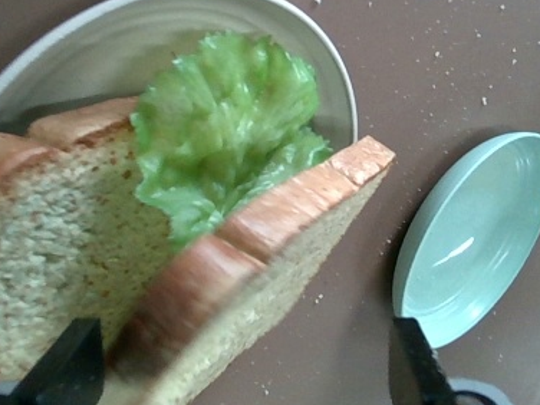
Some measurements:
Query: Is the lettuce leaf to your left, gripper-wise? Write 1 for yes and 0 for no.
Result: 1
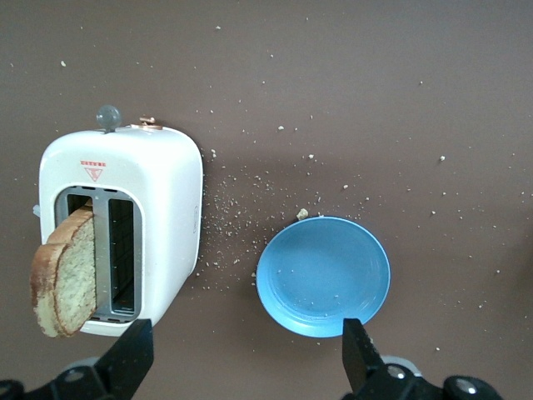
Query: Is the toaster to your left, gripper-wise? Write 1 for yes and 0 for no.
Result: 1
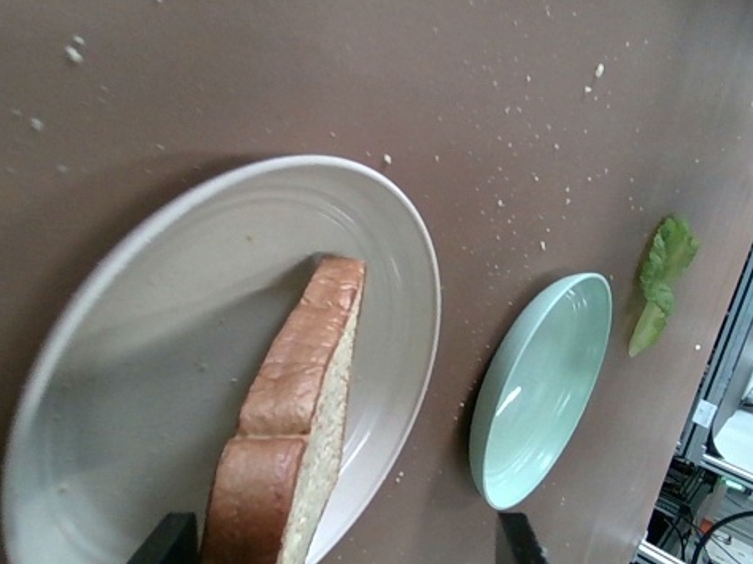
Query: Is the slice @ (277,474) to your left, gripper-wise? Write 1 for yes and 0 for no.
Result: 1
